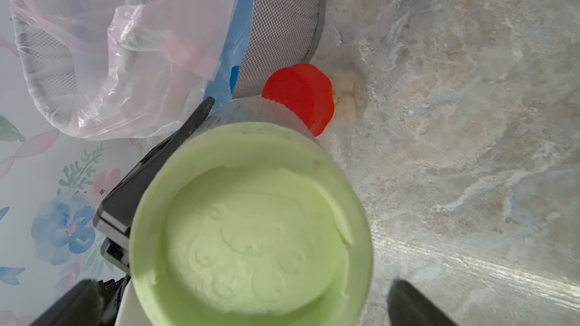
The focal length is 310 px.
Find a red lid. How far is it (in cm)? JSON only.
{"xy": [299, 86], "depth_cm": 29.2}
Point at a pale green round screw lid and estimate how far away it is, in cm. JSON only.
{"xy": [253, 254], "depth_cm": 9.7}
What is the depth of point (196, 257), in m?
0.099
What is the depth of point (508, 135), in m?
0.295
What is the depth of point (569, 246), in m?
0.275
